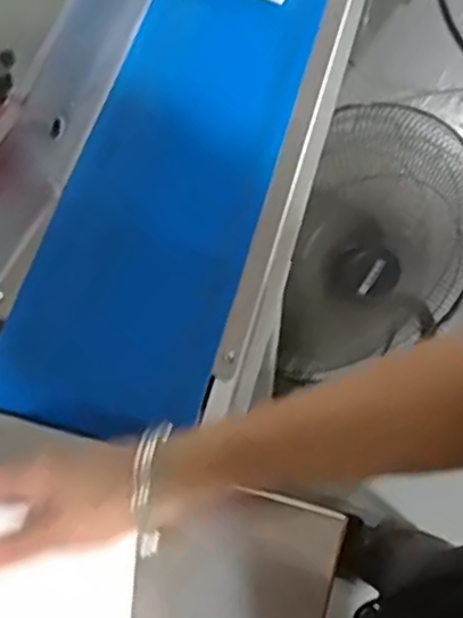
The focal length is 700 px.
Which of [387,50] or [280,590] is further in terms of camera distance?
[387,50]

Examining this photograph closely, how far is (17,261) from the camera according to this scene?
54.5 cm

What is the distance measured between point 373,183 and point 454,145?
15.0 centimetres

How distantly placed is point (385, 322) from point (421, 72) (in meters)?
0.839

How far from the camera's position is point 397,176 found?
1.177 metres

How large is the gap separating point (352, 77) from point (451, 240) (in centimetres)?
63.6

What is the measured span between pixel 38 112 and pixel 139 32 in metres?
0.165

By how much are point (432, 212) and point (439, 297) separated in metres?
0.213

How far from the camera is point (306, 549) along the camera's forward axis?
0.465 metres

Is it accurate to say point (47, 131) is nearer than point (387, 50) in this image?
Yes

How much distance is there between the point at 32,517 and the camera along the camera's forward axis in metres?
0.406

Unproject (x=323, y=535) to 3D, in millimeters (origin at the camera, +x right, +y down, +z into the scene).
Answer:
(62, 152, 462)

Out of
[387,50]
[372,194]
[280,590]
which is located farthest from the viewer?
[387,50]

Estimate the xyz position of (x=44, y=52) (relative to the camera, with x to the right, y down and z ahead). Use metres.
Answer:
(-0.137, -0.188, 0.535)

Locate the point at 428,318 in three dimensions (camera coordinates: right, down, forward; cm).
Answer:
(40.4, 2.0, 142.4)

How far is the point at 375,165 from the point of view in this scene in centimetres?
117.1

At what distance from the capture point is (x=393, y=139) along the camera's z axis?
44.41 inches

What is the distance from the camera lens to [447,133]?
109.7 centimetres

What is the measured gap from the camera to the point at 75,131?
0.554 meters

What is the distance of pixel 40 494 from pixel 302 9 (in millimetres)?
471

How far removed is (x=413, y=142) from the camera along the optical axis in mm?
1124

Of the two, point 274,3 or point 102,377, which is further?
point 274,3

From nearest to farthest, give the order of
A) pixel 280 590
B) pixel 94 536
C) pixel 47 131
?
pixel 94 536 < pixel 280 590 < pixel 47 131
